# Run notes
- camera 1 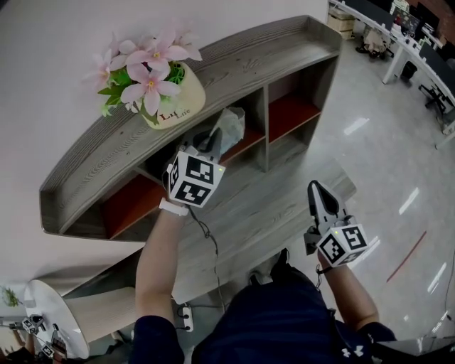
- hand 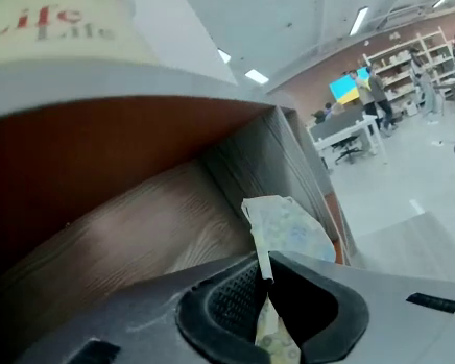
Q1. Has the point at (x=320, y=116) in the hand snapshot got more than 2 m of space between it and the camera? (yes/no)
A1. Yes.

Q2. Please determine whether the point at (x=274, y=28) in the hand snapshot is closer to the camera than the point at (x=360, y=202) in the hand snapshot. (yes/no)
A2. No.

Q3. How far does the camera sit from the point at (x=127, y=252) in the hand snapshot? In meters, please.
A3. 0.13 m.

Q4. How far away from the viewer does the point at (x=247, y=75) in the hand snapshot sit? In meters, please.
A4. 2.96 m.

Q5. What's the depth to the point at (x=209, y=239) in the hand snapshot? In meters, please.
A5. 0.20 m.

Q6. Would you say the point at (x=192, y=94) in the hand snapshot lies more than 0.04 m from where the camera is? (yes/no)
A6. Yes.

